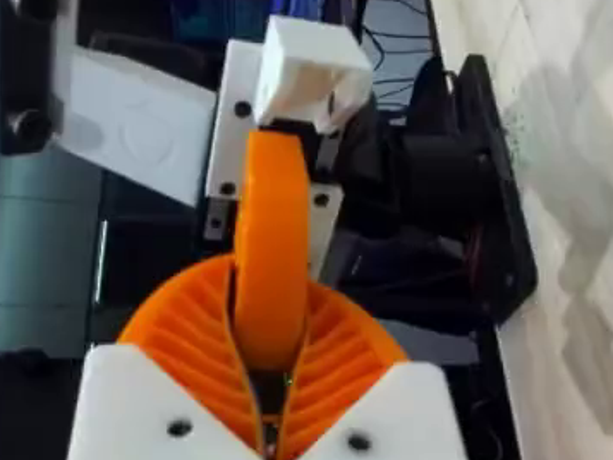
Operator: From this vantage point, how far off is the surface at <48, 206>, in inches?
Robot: 90.4 inches.
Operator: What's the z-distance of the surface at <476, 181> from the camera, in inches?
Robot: 16.3 inches.
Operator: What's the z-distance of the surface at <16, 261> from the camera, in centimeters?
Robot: 221.1 centimeters.
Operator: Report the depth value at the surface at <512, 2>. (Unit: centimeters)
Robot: 44.2 centimeters.
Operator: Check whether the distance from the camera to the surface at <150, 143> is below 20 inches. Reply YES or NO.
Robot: YES.
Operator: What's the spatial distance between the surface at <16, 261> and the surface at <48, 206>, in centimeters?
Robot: 23.5 centimeters.
